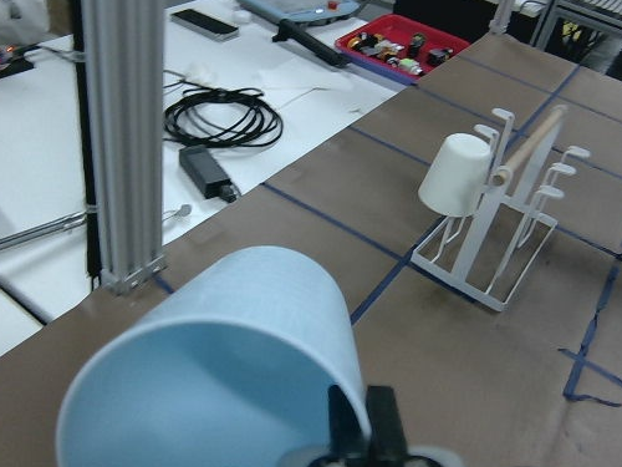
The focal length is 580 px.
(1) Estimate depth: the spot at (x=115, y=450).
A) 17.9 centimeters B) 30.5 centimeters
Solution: A
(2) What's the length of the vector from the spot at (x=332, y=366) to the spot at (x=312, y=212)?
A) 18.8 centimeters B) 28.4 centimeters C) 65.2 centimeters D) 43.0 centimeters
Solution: C
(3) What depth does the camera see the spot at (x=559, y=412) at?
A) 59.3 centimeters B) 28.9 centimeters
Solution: A
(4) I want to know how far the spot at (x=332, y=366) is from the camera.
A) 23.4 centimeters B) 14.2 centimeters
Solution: B
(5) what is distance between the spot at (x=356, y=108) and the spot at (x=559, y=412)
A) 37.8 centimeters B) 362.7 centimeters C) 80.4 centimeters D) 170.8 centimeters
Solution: C
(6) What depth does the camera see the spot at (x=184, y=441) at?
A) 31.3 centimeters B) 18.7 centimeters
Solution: B
